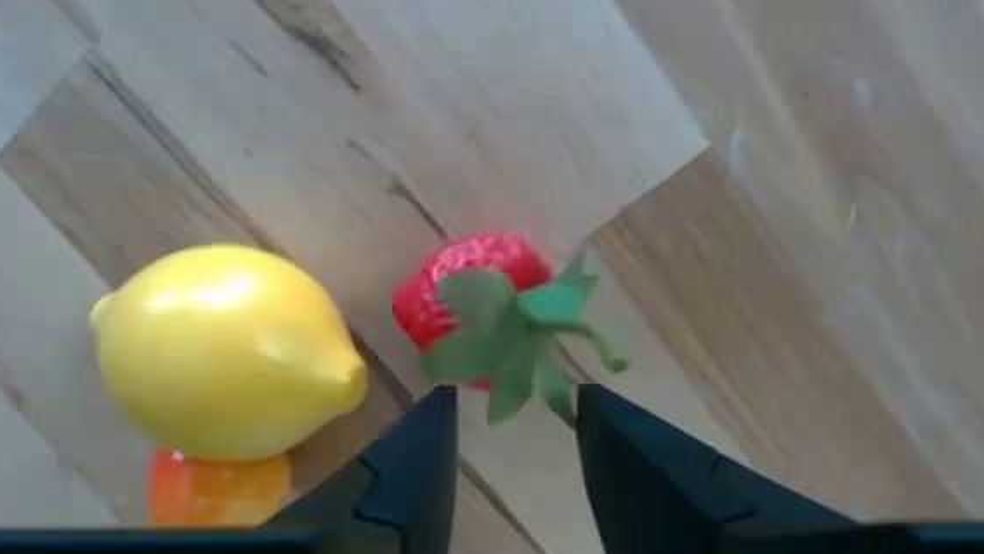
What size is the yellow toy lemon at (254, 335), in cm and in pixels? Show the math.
Physical span: about 4.5 cm
Endpoints: (125, 413), (327, 292)
Apparent span = sqrt((327 - 125)^2 + (413 - 292)^2) = 235 px
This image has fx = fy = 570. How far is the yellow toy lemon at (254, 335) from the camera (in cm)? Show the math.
Distance from the camera = focal length * physical span / apparent span = 570 * 4.5 / 235 = 10.9 cm
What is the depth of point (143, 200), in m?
0.13
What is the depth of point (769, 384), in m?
0.13
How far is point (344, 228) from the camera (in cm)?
13.0
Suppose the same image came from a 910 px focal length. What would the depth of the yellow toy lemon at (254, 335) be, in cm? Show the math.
Distance from the camera = focal length * physical span / apparent span = 910 * 4.5 / 235 = 17.4 cm
